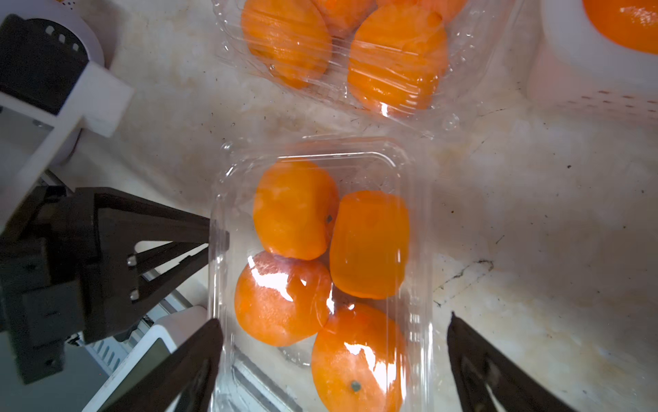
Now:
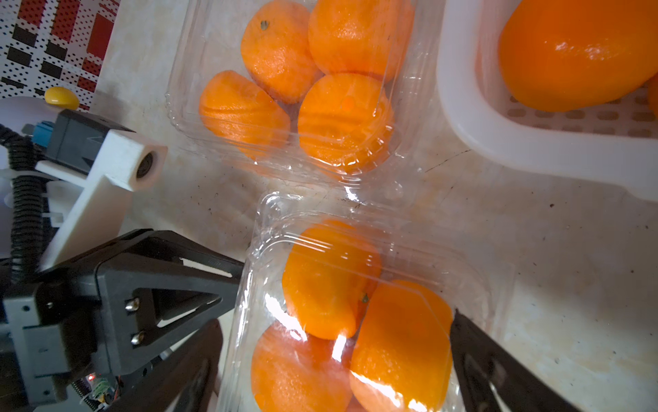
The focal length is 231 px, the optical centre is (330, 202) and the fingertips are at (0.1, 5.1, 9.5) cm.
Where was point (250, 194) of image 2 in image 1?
[273, 126]
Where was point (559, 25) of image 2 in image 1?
out of view
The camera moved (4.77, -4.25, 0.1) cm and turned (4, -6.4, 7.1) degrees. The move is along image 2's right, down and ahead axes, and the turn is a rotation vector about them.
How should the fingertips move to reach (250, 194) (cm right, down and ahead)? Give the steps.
Match in image 1: (273, 126)
Lens distortion: small
With the camera's turn undone = (273, 126) rotated by (-4, 6.4, -7.1) degrees = (293, 151)
Shift in x = 293 − 250 = 43 px
Pixels from centre = 293 − 330 = -37 px
Depth = (focal length × move right − pixels from centre × move ahead) / shift = (231 × 4.77 − (-37) × 0.1) / 43 = (1101.87 − (-3.7)) / 43 = 1105.57 / 43 = 25.7 cm
Right of the camera = (x − centre x) × depth / focal length = (250 − 330) × 25.7 / 231 = -8.9 cm
Down from the camera = (y − centre y) × depth / focal length = (194 − 202) × 25.7 / 231 = -0.9 cm
Offset = (right, down, depth) − fingertips = (-8.9, -0.9, 25.7) − (0.1, 5.1, 9.5) = (-9.0, -6.0, 16.2) cm
Between the fingers? no
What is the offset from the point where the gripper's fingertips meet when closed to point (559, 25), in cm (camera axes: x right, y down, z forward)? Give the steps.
Match in image 1: out of view, so can't triangulate
Depth ≈ 11.5 cm
Right of the camera ≈ 11.4 cm
Down from the camera ≈ -8.3 cm
Offset = (right, down, depth) − fingertips = (11.4, -8.3, 11.5) − (0.1, 5.1, 9.5) = (11.3, -13.4, 2.0) cm
Between the fingers? no
